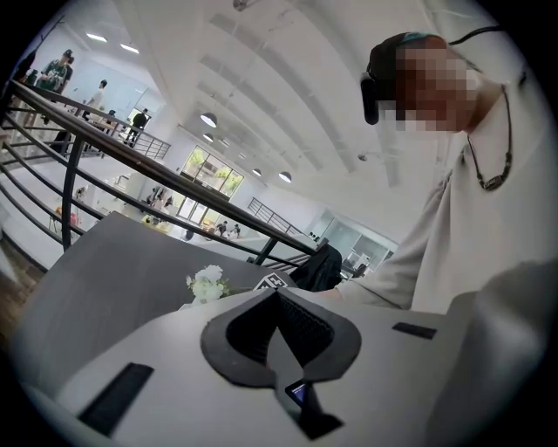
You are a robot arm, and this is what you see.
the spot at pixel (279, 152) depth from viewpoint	550cm.
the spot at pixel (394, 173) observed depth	269cm.
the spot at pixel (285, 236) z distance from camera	105cm.
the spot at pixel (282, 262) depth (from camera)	119cm.
